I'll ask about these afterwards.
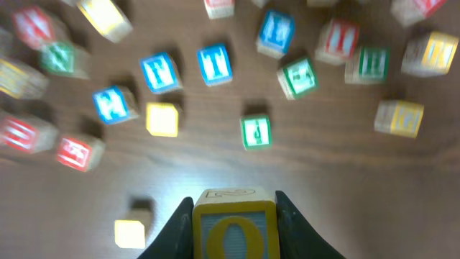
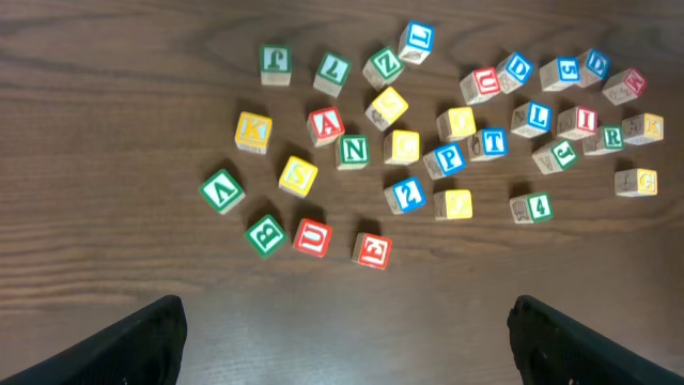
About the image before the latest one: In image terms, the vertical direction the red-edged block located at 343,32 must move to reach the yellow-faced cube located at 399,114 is down.
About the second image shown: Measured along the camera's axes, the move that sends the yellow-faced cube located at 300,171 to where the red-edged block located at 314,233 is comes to 14 millimetres right, 60 millimetres down and 4 millimetres back.
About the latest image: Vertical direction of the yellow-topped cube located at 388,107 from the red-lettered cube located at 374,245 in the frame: up
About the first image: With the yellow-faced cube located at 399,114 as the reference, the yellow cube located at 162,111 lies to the left in the picture.
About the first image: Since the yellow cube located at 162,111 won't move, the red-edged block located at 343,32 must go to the left in the image to meet it.
